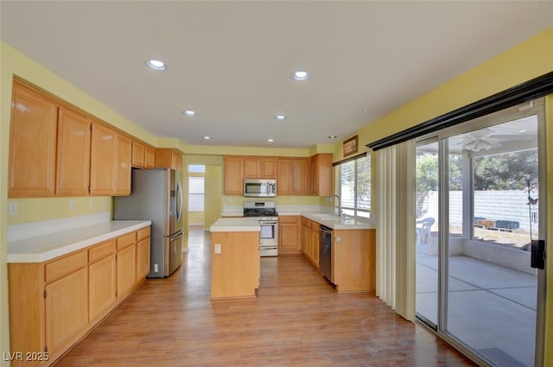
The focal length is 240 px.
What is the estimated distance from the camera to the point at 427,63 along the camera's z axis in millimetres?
1878

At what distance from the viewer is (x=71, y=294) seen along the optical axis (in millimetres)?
2127

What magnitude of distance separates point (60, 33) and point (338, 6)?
5.76ft

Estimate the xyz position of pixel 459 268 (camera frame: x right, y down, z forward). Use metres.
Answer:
(1.83, 0.85, 2.41)

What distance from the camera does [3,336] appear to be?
5.66 ft

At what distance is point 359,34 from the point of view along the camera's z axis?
1532 mm

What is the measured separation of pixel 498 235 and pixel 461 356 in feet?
3.71

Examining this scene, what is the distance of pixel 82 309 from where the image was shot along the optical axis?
2266 mm

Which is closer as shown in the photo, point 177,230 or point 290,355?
point 290,355

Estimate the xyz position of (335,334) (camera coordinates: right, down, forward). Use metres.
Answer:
(0.60, 1.52, 2.43)

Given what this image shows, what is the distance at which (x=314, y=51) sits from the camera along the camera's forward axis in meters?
1.73

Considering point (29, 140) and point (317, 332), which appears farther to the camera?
point (317, 332)

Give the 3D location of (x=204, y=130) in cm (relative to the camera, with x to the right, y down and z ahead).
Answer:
(-124, -90, 413)

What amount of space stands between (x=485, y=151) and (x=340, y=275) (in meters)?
2.32

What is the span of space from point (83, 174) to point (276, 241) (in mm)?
3708

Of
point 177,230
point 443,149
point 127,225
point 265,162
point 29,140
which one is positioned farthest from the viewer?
point 265,162

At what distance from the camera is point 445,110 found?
7.37 feet

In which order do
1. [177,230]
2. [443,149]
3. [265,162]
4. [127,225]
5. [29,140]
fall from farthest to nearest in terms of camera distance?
[265,162]
[177,230]
[127,225]
[443,149]
[29,140]

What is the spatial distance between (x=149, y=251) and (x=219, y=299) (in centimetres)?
150

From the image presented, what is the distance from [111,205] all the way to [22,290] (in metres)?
2.20

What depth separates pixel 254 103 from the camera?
2807 mm

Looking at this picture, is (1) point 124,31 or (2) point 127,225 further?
(2) point 127,225

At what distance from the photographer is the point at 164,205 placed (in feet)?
12.9
